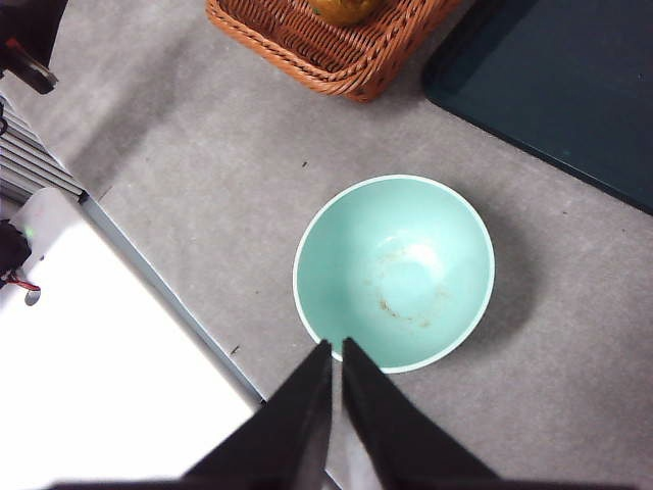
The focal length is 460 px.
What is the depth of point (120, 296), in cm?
39.7
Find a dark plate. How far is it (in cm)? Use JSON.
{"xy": [561, 83], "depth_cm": 32.3}
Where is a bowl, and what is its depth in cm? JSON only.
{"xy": [393, 270], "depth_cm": 32.3}
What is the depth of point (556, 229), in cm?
29.6
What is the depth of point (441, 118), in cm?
35.0
